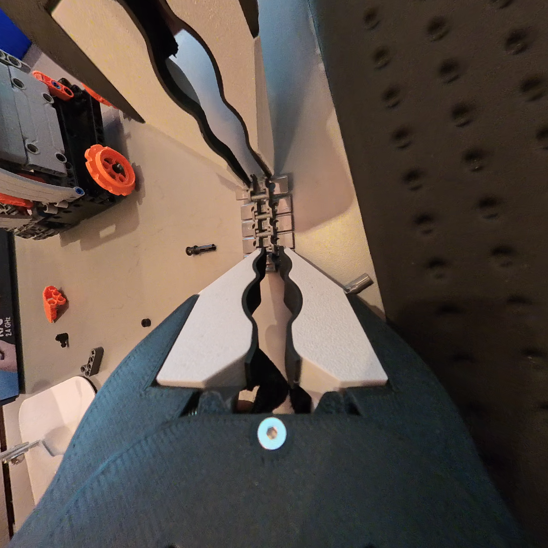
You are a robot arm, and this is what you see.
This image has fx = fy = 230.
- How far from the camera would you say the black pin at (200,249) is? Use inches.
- The depth is 7.0 in.
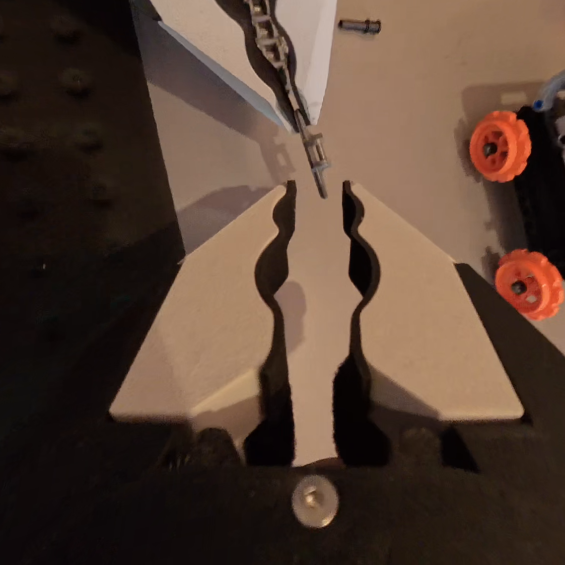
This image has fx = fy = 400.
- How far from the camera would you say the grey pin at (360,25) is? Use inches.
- The depth is 7.9 in.
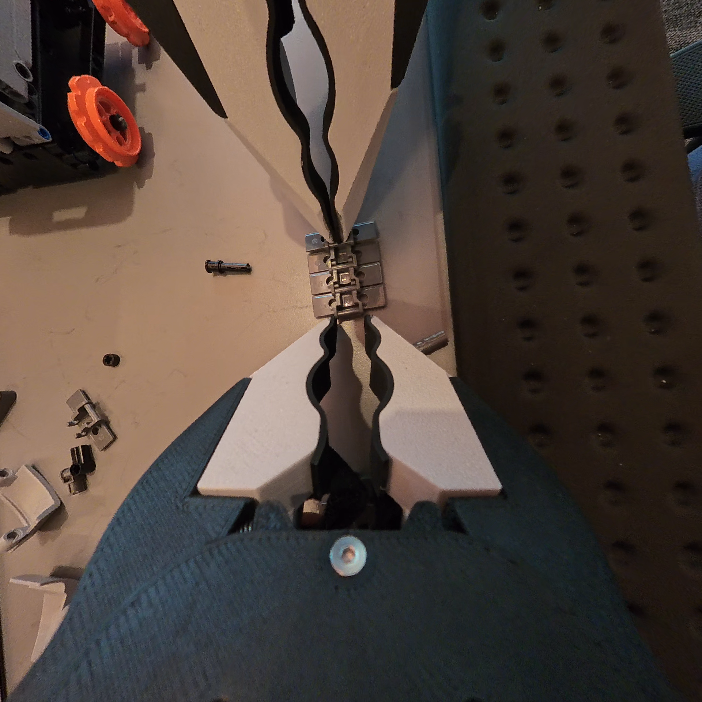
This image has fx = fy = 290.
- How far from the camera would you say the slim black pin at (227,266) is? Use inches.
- The depth is 6.4 in.
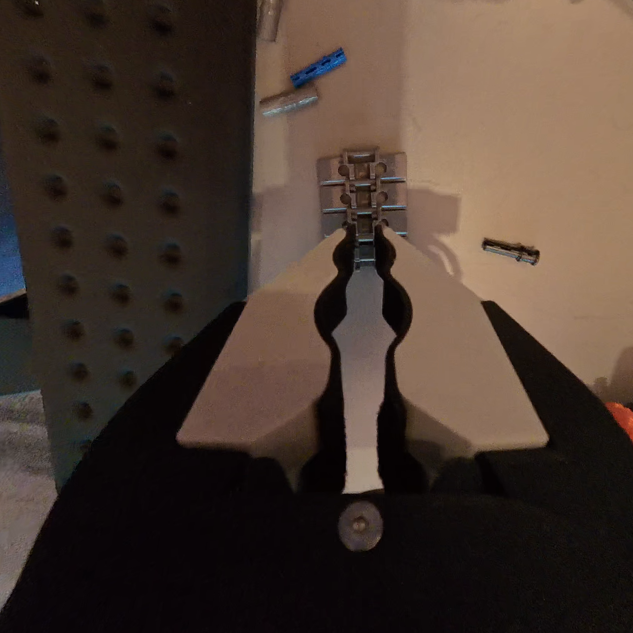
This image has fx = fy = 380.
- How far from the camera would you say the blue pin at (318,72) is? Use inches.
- The depth is 5.5 in.
